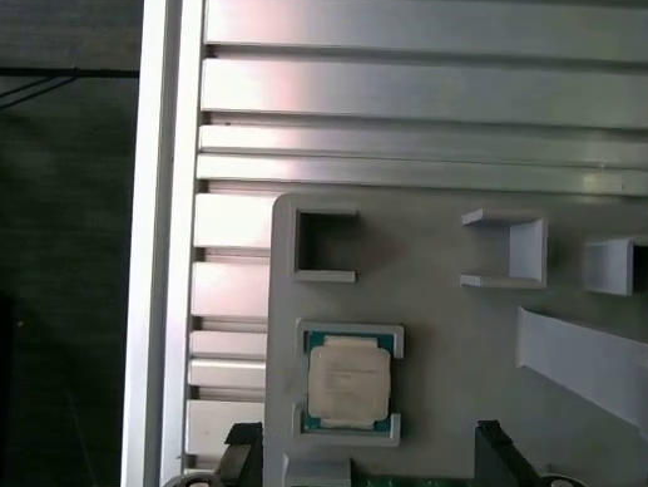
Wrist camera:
Between the cpu at (x=347, y=383) and the spot at (x=312, y=106), the distance is 15.8cm.
A straight line from the spot at (x=324, y=139) to the spot at (x=79, y=294) would be 104.3cm long.
A straight line from the spot at (x=474, y=255) to the spot at (x=464, y=442) would be 10.5cm long.
Taking depth into account, the spot at (x=574, y=137) and the spot at (x=594, y=344) are 14.1cm apart.
Relative to the camera, the cpu at (x=347, y=383) sits at a depth of 26.5cm.
The z-distance from the camera to the spot at (x=79, y=294) is 115.3cm.
The depth of the spot at (x=474, y=255) is 27.9cm.
The photo places the spot at (x=594, y=344) at a depth of 19.9cm.
